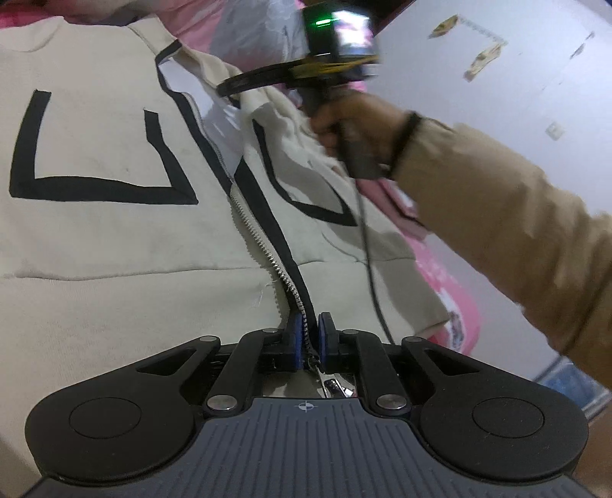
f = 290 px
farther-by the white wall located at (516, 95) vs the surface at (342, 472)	100.9 cm
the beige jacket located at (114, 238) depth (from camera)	10.4 cm
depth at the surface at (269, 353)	9.3 cm
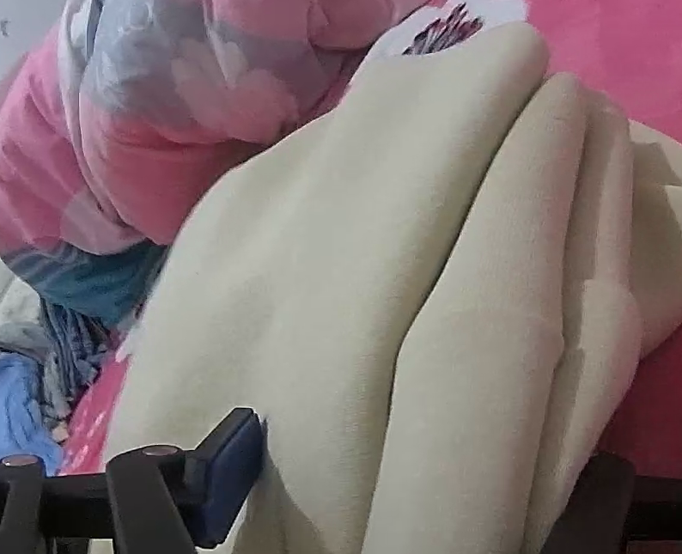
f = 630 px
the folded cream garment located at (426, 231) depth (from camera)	11.5 cm
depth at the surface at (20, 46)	162.1 cm
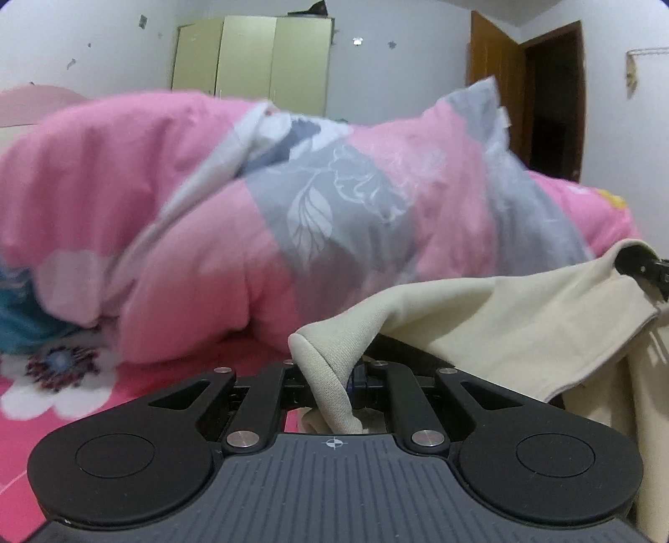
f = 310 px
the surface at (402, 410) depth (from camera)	7.2 cm
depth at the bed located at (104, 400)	25.8 cm
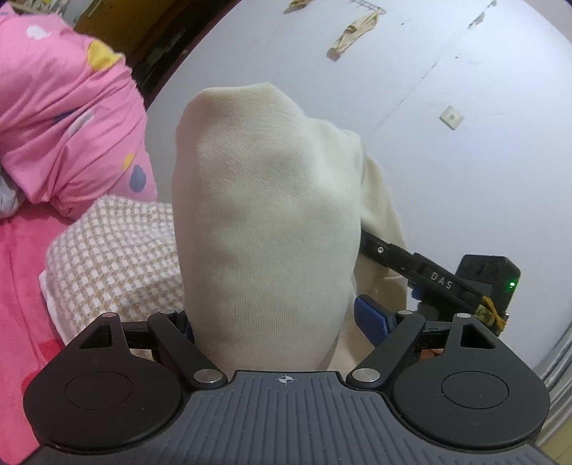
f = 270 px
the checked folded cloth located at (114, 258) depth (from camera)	21.2 cm
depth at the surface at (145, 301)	20.0 cm
